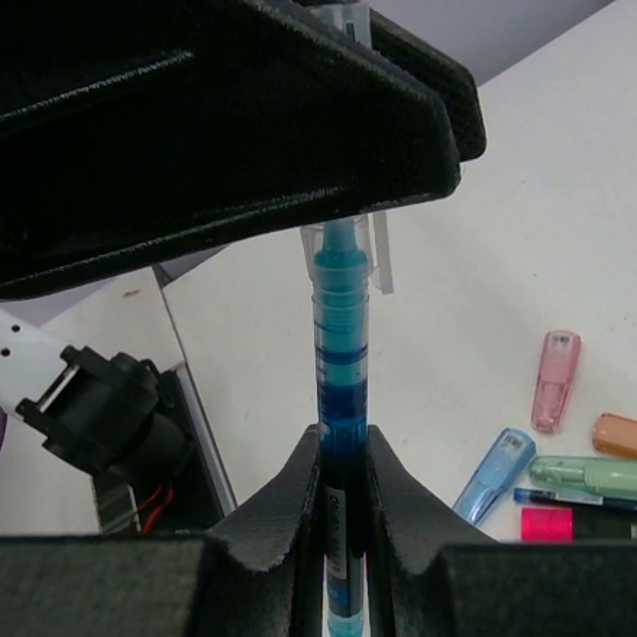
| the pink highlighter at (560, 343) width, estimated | 2.5 centimetres |
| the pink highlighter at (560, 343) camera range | 44.1 centimetres |
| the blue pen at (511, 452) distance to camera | 40.7 centimetres |
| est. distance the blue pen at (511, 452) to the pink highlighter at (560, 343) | 9.8 centimetres |
